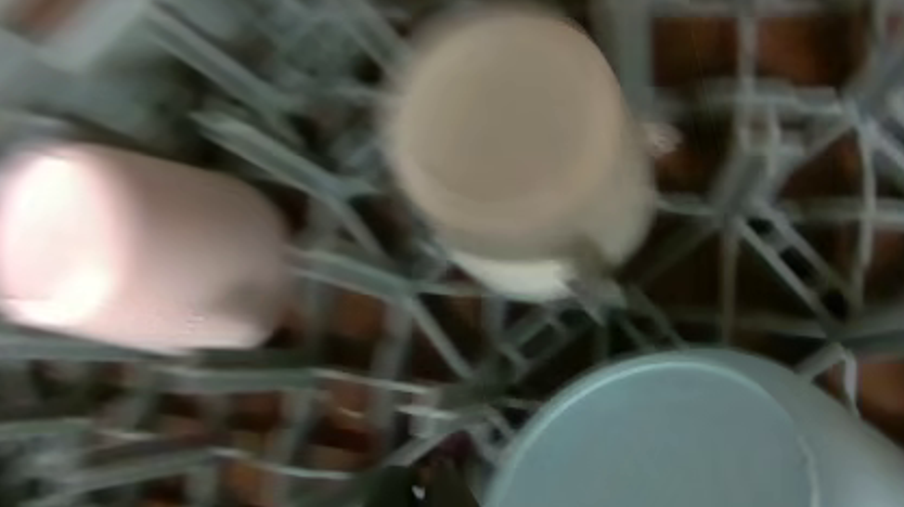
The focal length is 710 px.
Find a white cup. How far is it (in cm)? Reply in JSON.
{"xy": [124, 245], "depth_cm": 20.2}
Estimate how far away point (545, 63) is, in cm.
16.5
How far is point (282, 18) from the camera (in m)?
0.301
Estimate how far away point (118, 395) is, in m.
0.316
